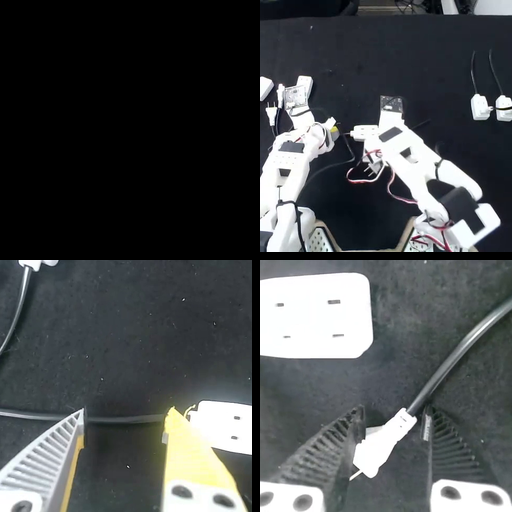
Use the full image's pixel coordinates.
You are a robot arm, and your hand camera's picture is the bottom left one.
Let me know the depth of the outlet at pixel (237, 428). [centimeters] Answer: Approximately 14.9cm.
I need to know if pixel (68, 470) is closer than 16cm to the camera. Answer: Yes.
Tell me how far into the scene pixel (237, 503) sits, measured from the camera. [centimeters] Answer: Approximately 7.3cm.
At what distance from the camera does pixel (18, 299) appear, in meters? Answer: Approximately 0.140m.
